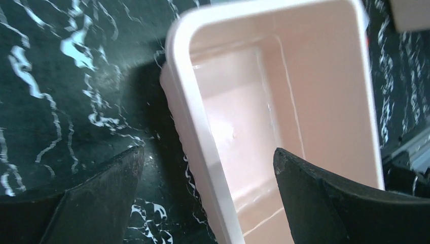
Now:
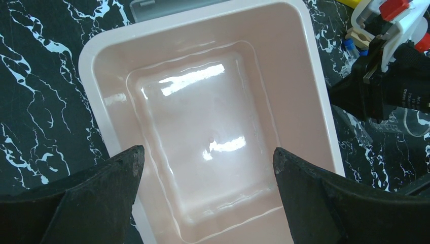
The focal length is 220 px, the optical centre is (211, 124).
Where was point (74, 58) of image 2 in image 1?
out of view
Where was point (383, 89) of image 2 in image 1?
moved
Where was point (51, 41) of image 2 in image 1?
out of view
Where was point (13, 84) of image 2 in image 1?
out of view
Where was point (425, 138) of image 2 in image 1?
hidden
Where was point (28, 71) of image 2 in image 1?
out of view
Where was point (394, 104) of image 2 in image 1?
moved
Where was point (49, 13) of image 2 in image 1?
out of view
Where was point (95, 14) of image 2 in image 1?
out of view
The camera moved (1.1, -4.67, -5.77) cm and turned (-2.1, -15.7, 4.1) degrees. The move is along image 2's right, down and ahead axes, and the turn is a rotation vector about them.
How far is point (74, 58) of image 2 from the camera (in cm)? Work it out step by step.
Match in image 1: out of view, so can't triangulate
Depth by eye ≈ 30.1 cm
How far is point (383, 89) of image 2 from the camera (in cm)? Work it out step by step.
Match in image 1: it moved, so can't triangulate
Depth by eye ≈ 26.0 cm
